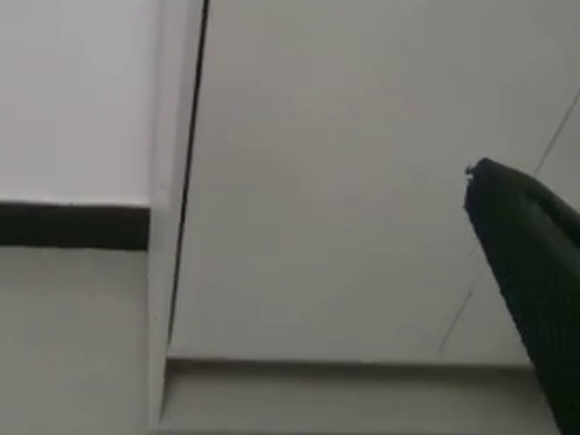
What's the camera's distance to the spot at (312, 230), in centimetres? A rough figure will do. 44 centimetres
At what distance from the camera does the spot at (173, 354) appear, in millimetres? 504 millimetres
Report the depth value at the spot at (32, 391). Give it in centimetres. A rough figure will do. 57 centimetres
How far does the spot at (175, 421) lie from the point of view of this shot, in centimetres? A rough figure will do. 58 centimetres
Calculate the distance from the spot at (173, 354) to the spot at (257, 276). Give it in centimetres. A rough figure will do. 10 centimetres
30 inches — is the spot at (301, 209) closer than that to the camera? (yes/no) yes
